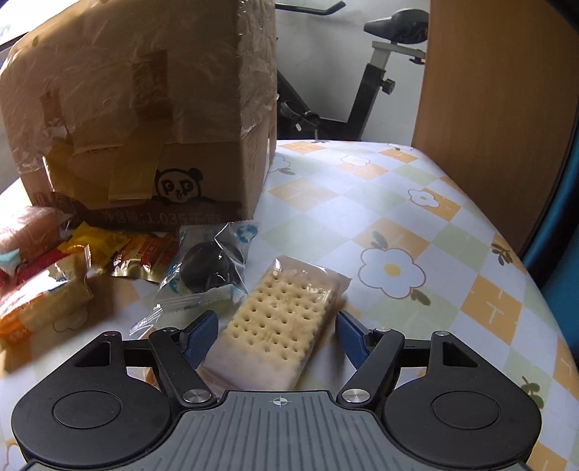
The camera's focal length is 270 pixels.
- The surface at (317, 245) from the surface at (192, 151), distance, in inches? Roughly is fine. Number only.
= 5
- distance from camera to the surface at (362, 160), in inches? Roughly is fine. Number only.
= 15
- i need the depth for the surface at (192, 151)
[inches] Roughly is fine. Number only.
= 7
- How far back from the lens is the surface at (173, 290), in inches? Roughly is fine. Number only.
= 7
